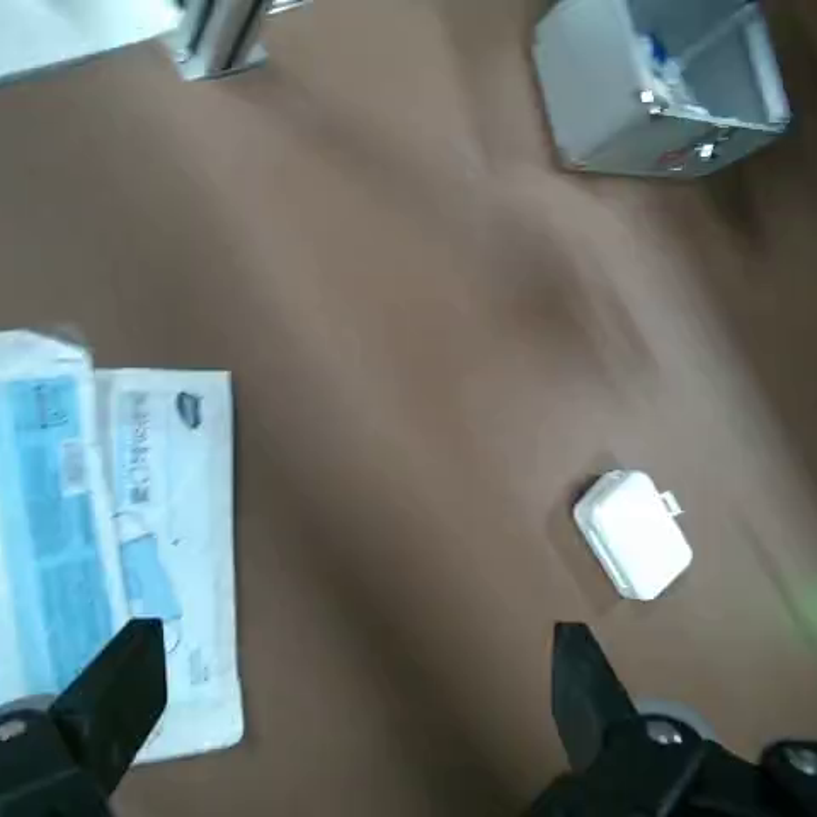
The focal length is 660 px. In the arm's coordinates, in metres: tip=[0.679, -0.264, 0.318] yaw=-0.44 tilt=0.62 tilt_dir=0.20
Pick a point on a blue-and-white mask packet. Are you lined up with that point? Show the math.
Blue-and-white mask packet: pixel (39, 511)
Spot straight below the gripper: (155, 592)
Offset right in the picture: about -0.069 m
Offset up in the picture: about 0.046 m
Picture right, in the arm's axes = (cos(yaw), sin(yaw)) = (cos(-0.44), sin(-0.44)) = (0.905, -0.426)
Picture up, in the arm's axes = (-sin(yaw), cos(yaw)) = (0.426, 0.905)
Move = offset right * picture right + offset up * picture up = -0.069 * (0.905, -0.426) + 0.046 * (0.426, 0.905) = (-0.043, 0.071) m
New position = tip + move = (0.679, -0.264) + (-0.043, 0.071) = (0.636, -0.193) m
Length of the move = sqrt((-0.043)^2 + 0.071^2) = 0.083 m
Lined up (within 0.02 m)? 0.083 >= 0.02, so no
